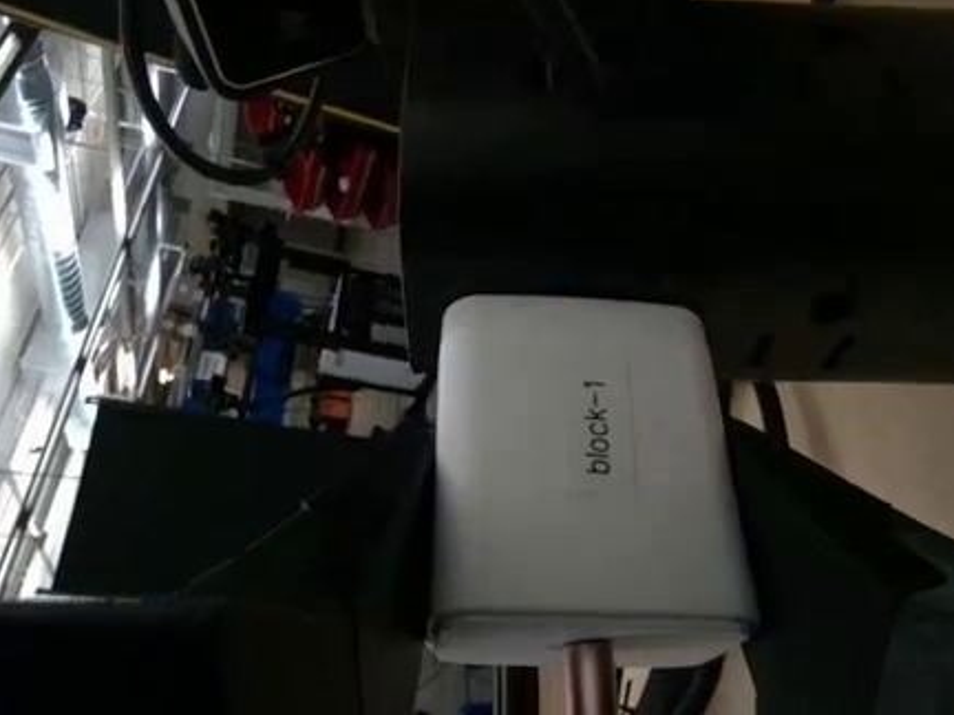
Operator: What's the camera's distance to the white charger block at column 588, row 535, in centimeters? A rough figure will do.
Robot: Around 8 centimeters
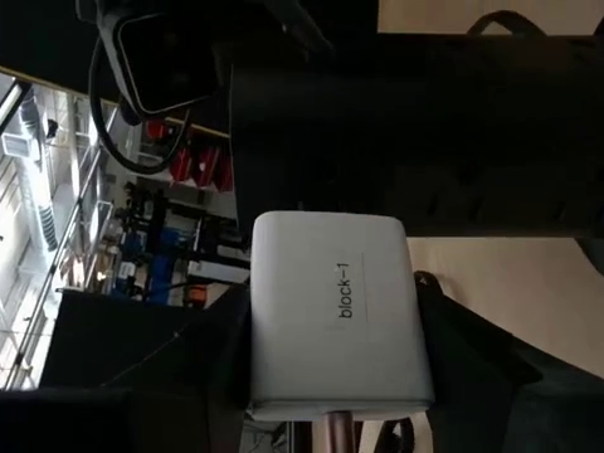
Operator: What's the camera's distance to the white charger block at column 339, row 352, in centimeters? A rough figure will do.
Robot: Around 8 centimeters
